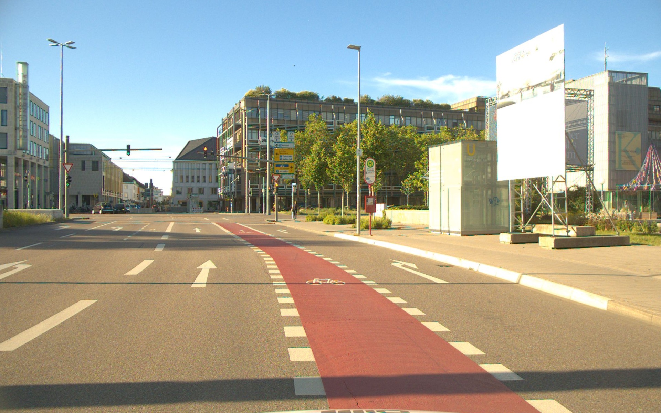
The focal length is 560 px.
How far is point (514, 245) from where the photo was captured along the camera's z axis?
62.2 feet

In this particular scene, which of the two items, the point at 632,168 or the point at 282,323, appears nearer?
the point at 282,323

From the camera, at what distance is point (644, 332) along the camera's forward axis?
7.01 meters

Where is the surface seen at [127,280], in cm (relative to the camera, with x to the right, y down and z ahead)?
(-398, 141, 1061)

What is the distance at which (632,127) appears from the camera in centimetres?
5355

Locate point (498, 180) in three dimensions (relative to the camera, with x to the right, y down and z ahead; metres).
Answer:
(7.54, -0.98, 25.77)

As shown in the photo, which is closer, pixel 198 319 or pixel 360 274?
pixel 198 319

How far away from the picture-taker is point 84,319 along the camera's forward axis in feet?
23.6

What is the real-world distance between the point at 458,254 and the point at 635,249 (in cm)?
582

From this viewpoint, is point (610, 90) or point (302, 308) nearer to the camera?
point (302, 308)

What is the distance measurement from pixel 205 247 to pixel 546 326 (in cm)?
1355

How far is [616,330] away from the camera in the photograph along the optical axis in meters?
7.06

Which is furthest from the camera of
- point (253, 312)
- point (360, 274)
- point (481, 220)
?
point (481, 220)

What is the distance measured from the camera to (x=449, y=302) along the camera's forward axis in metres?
8.95

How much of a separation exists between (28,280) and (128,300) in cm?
305

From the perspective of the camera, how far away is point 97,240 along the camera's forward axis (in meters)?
21.5

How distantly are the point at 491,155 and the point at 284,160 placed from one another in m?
28.1

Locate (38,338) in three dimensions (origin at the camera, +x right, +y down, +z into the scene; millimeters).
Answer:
(-3271, 1425, 6120)

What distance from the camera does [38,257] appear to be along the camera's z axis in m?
14.7

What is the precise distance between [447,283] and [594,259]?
5811 millimetres

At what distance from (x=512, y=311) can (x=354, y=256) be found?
8.66 meters

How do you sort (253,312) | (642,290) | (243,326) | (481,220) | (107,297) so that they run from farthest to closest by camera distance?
(481,220) > (642,290) > (107,297) > (253,312) > (243,326)

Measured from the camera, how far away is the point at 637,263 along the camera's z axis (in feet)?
44.9
